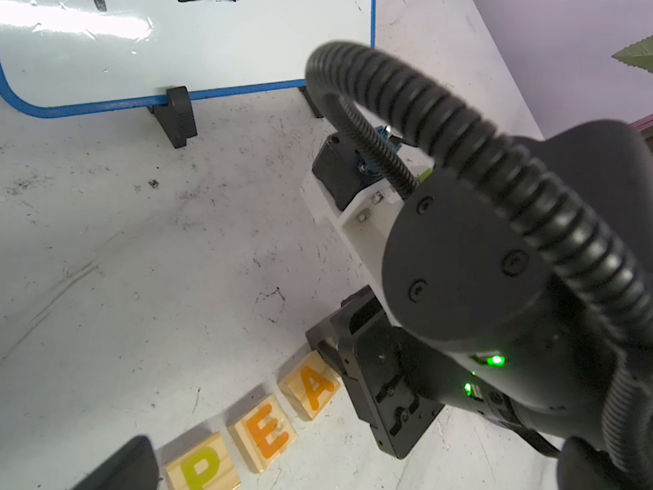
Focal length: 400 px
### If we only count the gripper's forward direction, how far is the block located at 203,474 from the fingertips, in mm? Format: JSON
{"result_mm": 71}

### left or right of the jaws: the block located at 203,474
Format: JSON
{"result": "left"}

